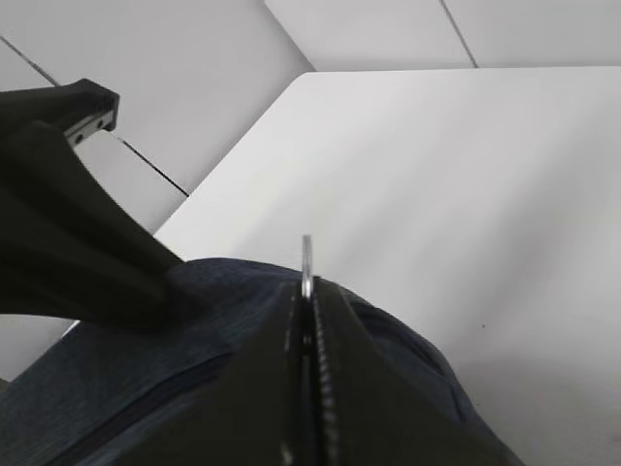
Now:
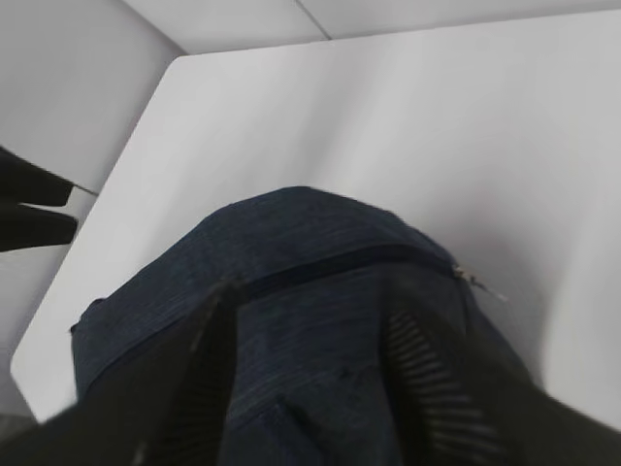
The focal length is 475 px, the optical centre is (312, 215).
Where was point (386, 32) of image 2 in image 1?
[553, 66]
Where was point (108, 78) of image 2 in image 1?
[231, 80]
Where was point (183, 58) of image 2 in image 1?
[310, 74]
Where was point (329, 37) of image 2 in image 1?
[476, 65]
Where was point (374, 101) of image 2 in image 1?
[520, 143]
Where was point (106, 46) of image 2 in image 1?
[237, 49]
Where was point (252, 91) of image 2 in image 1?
[371, 115]
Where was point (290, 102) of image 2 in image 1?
[411, 131]
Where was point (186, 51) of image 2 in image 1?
[315, 68]
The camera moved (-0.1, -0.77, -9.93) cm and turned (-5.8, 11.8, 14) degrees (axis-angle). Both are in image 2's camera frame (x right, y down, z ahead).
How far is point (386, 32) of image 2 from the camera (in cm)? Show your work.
Same point in image 1: (553, 66)
Lens distortion: small
Without the rotation = (553, 66) rotated by (5.8, -11.8, -14) degrees = (402, -17)
Disparity in y = -17 - 32 = -49 px
Pixels from centre = -17 - 215 = -232 px
Depth = (focal length * move down - pixels from centre * move ahead) / disparity = (475 * (-0.77) - (-232) * (-9.93)) / (-49) = (-365.75 - 2303.76) / (-49) = -2669.51 / (-49) = 54.5 cm
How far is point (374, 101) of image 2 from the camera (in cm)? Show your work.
Same point in image 1: (520, 143)
Lens distortion: small
Without the rotation = (520, 143) rotated by (5.8, -11.8, -14) degrees = (388, 64)
Disparity in y = 64 - 101 = -37 px
Pixels from centre = 64 - 215 = -151 px
Depth = (focal length * move down - pixels from centre * move ahead) / disparity = (475 * (-0.77) - (-151) * (-9.93)) / (-37) = (-365.75 - 1499.43) / (-37) = -1865.18 / (-37) = 50.4 cm
